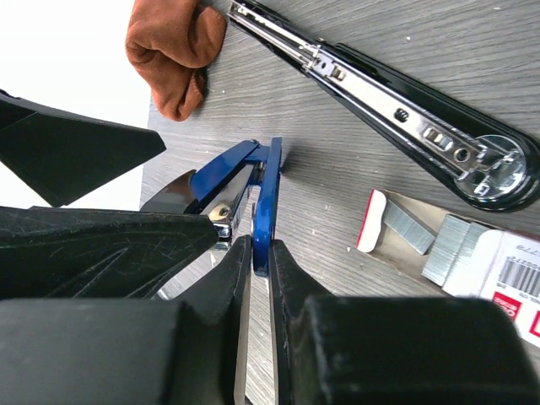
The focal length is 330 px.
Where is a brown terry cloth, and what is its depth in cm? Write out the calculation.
Location: (175, 35)
Endpoints: (126, 45), (207, 65)
Span in pixels = sqrt((207 - 126)**2 + (65 - 45)**2) = 83 px
Real span ~ 8.6 cm
Depth = focal length * real span / span in pixels = 330 * 8.6 / 83 = 34.2 cm
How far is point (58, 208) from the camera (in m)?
0.111
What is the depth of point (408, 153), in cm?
17.6
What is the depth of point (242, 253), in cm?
12.1
